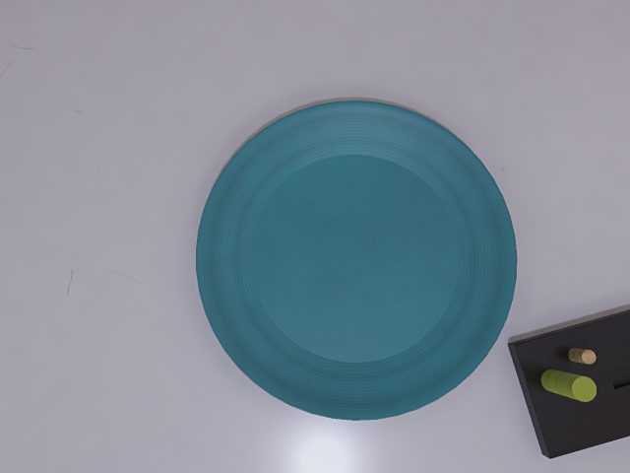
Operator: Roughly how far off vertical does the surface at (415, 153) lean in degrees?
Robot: 71
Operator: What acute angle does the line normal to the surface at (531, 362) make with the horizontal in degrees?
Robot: 90
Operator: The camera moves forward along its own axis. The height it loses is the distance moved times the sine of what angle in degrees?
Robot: 81
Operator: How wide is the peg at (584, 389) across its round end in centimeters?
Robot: 1.1
